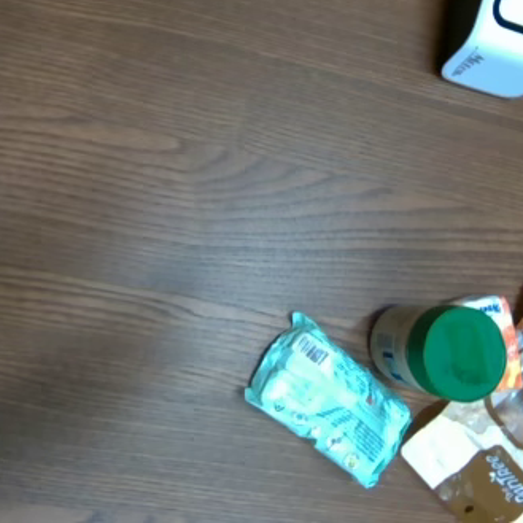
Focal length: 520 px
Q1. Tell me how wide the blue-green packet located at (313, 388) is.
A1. Close to 7 cm.

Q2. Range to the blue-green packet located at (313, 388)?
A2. I'd estimate 39 cm.

